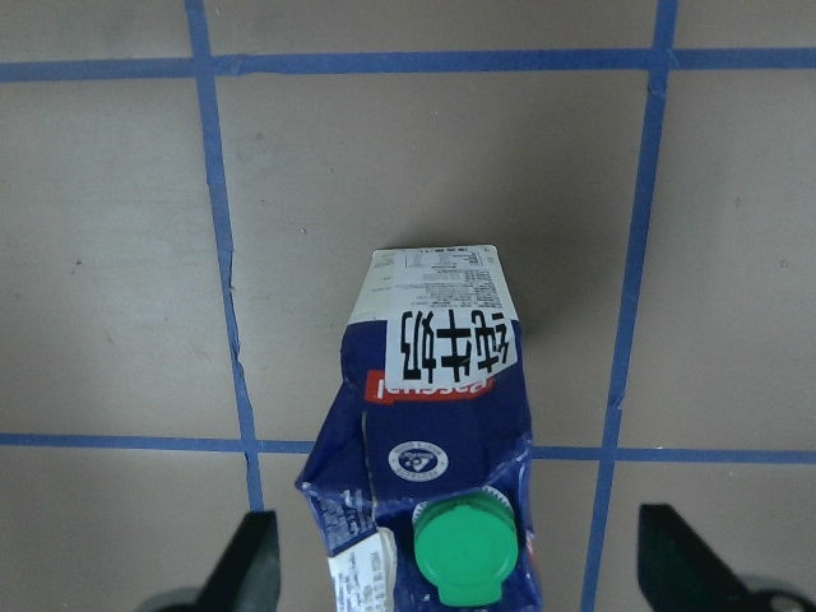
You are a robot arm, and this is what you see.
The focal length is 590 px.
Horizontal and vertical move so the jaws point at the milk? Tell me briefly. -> 0.2 centimeters left and 1.6 centimeters up in the gripper frame.
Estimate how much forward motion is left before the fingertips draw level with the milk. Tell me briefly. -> The milk is 3.6 centimeters ahead.
